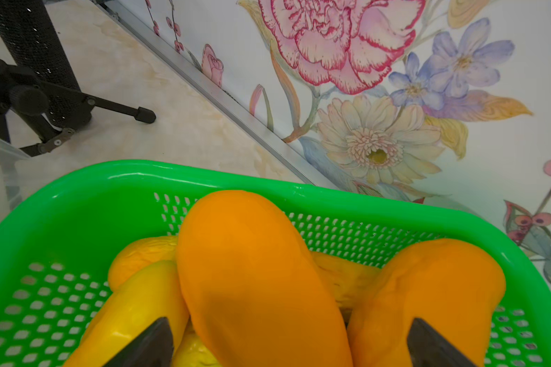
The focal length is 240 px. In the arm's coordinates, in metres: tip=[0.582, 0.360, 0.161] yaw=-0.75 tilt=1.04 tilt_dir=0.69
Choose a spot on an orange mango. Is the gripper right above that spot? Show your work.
Orange mango: pixel (256, 290)
Spot straight below the gripper: (282, 340)
Gap right in the picture ≈ -0.016 m
Gap up in the picture ≈ 0.021 m
Picture right, in the arm's axes = (cos(yaw), sin(yaw)) = (cos(-0.75), sin(-0.75)) = (0.732, -0.682)
Picture up, in the arm's axes = (-sin(yaw), cos(yaw)) = (0.682, 0.732)
Move = gap right × picture right + gap up × picture up = -0.016 × (0.732, -0.682) + 0.021 × (0.682, 0.732) = (0.003, 0.026) m
Target = tip + move = (0.582, 0.360) + (0.003, 0.026) = (0.585, 0.386) m
Distance to move = √(0.003² + 0.026²) = 0.026 m
Lined up (within 0.02 m)? 0.026 ≥ 0.02, so no
